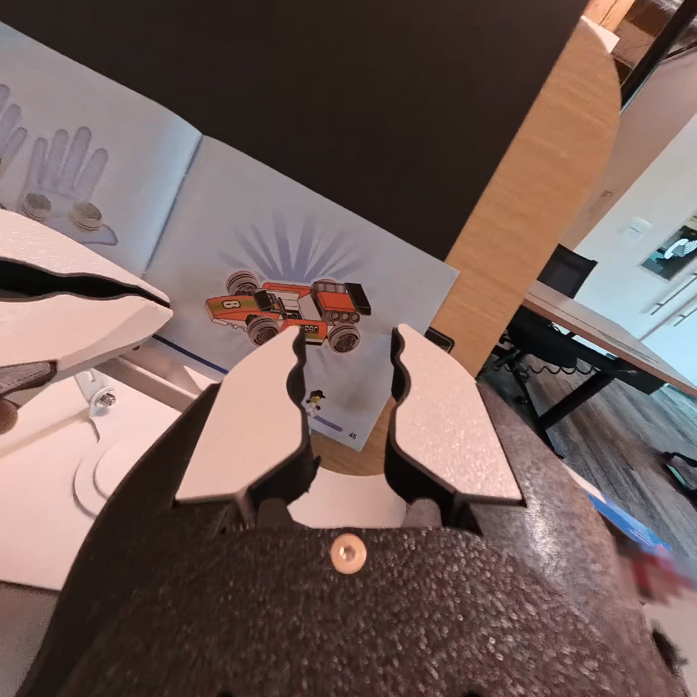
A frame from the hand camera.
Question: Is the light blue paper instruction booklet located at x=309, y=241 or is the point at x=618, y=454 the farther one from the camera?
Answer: The point at x=618, y=454

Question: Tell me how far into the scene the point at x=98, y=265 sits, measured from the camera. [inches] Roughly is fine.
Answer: 4 inches

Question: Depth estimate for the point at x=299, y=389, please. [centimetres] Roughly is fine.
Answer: 11 centimetres

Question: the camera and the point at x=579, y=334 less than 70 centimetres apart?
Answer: No

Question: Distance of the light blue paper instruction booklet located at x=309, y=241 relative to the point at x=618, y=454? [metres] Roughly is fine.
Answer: 3.03 metres

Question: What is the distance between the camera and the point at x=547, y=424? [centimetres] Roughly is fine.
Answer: 202 centimetres

